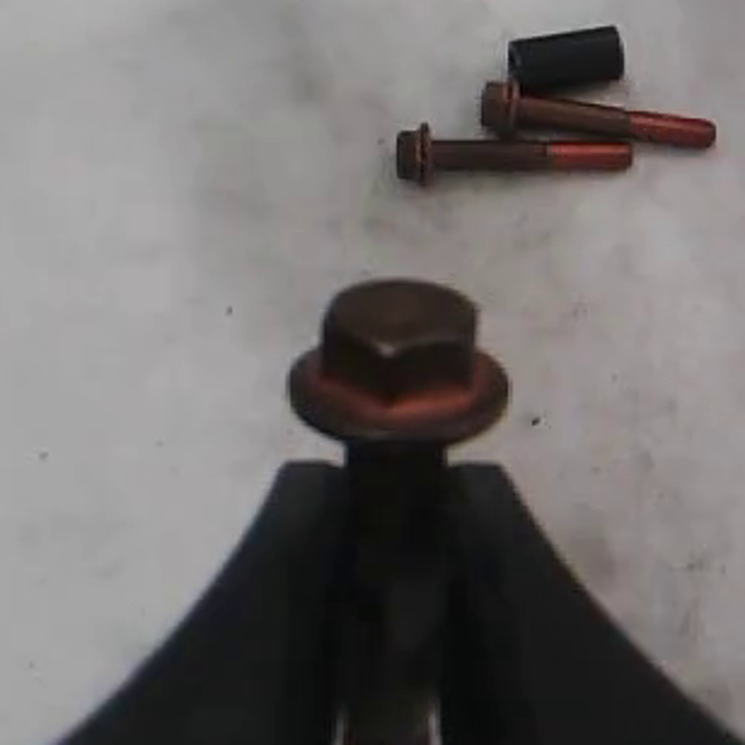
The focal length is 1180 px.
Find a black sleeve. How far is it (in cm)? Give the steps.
Pixel: (567, 59)
Edges: (510, 70), (622, 53)
Apparent size = √((622 − 510)² + (70 − 53)²) = 113 px
True size ≈ 3.5 cm
Depth = focal length × true size ÷ apparent size = 1180 × 3.5 ÷ 113 = 36.5 cm
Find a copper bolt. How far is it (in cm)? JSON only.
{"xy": [397, 373], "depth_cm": 9.9}
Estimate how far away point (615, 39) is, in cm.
36.8
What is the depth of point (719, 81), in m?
0.382
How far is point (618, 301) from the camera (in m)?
0.366
